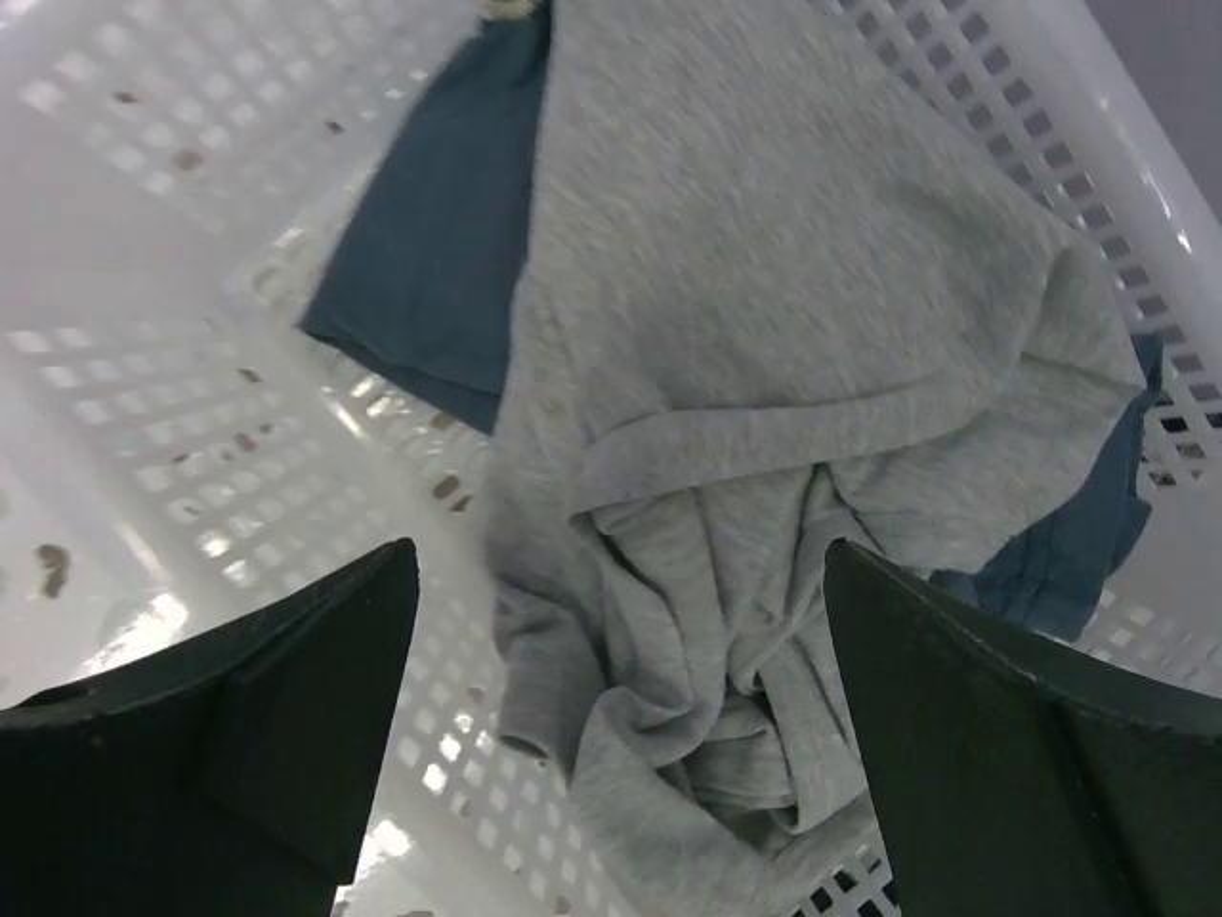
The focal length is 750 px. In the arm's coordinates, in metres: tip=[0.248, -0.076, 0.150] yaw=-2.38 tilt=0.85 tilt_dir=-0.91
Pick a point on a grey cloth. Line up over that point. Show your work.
Grey cloth: pixel (804, 333)
Going straight down, the gripper lands at: (598, 529)
Offset right in the picture ≈ 0.055 m
Offset up in the picture ≈ 0.053 m
Picture right, in the arm's axes = (cos(yaw), sin(yaw)) = (cos(-2.38), sin(-2.38)) = (-0.724, -0.690)
Picture up, in the arm's axes = (-sin(yaw), cos(yaw)) = (0.690, -0.724)
Move = offset right × picture right + offset up × picture up = 0.055 × (-0.724, -0.690) + 0.053 × (0.690, -0.724) = (-0.003, -0.076) m
Goal = tip + move = (0.248, -0.076) + (-0.003, -0.076) = (0.245, -0.152) m
Length of the move = √((-0.003)² + (-0.076)²) = 0.076 m
Lined up before the move (within 0.02 m)? 0.076 ≥ 0.02, so no
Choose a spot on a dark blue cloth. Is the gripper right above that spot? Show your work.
Dark blue cloth: pixel (1045, 581)
Going straight down, the gripper lands at: (598, 529)
Offset right in the picture ≈ 0.141 m
Offset up in the picture ≈ -0.020 m
Picture right, in the arm's axes = (cos(yaw), sin(yaw)) = (cos(-2.38), sin(-2.38)) = (-0.724, -0.690)
Picture up, in the arm's axes = (-sin(yaw), cos(yaw)) = (0.690, -0.724)
Move = offset right × picture right + offset up × picture up = 0.141 × (-0.724, -0.690) + (-0.020) × (0.690, -0.724) = (-0.116, -0.083) m
Goal = tip + move = (0.248, -0.076) + (-0.116, -0.083) = (0.132, -0.159) m
Length of the move = √((-0.116)² + (-0.083)²) = 0.143 m
Lined up (within 0.02 m)? 0.143 ≥ 0.02, so no
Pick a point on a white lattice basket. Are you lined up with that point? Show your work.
White lattice basket: pixel (197, 459)
Going straight down, the gripper lands at: (598, 529)
Offset right in the picture ≈ -0.106 m
Offset up in the picture ≈ 0.019 m
Picture right, in the arm's axes = (cos(yaw), sin(yaw)) = (cos(-2.38), sin(-2.38)) = (-0.724, -0.690)
Picture up, in the arm's axes = (-sin(yaw), cos(yaw)) = (0.690, -0.724)
Move = offset right × picture right + offset up × picture up = -0.106 × (-0.724, -0.690) + 0.019 × (0.690, -0.724) = (0.090, 0.059) m
Goal = tip + move = (0.248, -0.076) + (0.090, 0.059) = (0.338, -0.017) m
Length of the move = √(0.090² + 0.059²) = 0.108 m
Lined up (within 0.02 m)? 0.108 ≥ 0.02, so no
